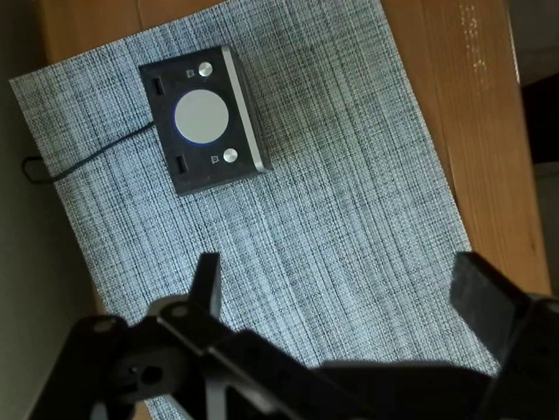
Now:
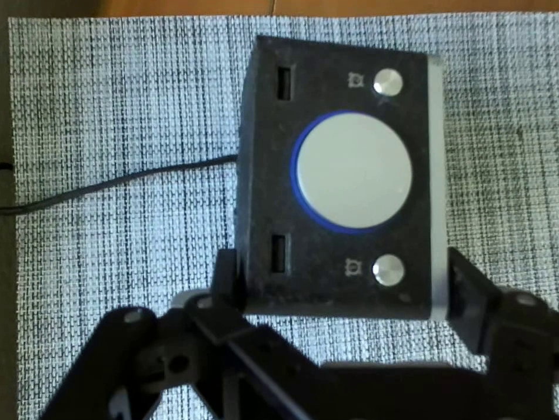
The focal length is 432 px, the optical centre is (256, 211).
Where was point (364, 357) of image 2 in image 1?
[256, 200]
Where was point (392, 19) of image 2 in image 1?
[218, 6]
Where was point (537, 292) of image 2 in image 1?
[343, 137]
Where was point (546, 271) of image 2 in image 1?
[347, 125]
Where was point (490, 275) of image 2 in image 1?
[314, 136]
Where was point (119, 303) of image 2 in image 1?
[121, 210]
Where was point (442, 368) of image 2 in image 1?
on the gripper
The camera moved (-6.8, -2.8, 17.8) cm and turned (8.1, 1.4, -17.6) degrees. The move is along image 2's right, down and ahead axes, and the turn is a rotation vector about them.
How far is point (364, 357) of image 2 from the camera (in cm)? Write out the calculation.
Match in image 1: (256, 200)
Lens distortion: small
Without the rotation = (256, 200) rotated by (-8.1, -1.4, 17.6) degrees = (240, 259)
Disparity in x = 240 - 364 = -124 px
Pixels from centre = 240 - 256 = -16 px
Depth = (focal length · move right - pixels from centre · move ahead) / disparity = (432 · (-6.8) - (-16) · 17.8) / (-124) = (-2937.6 - (-284.8)) / (-124) = -2652.8 / (-124) = 21.4 cm
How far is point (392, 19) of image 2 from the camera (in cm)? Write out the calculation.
Match in image 1: (218, 6)
Lens distortion: small
Without the rotation = (218, 6) rotated by (-8.1, -1.4, 17.6) degrees = (261, 72)
Disparity in x = 261 - 392 = -131 px
Pixels from centre = 261 - 256 = 5 px
Depth = (focal length · move right - pixels from centre · move ahead) / disparity = (432 · (-6.8) - 5 · 17.8) / (-131) = (-2937.6 - 89) / (-131) = -3026.6 / (-131) = 23.1 cm
